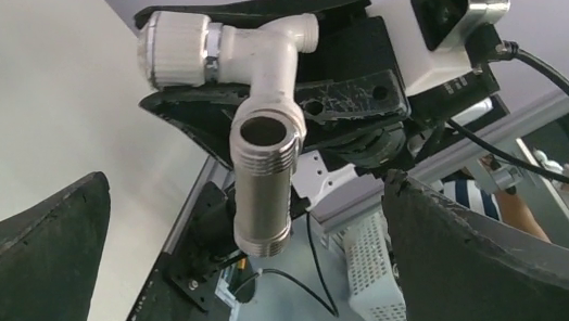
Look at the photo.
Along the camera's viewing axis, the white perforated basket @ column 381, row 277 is 838 millimetres out.
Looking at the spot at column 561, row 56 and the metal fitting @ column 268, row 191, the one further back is the spot at column 561, row 56.
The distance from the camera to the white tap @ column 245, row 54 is 211 millimetres.
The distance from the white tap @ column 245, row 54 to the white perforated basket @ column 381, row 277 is 699 millimetres.
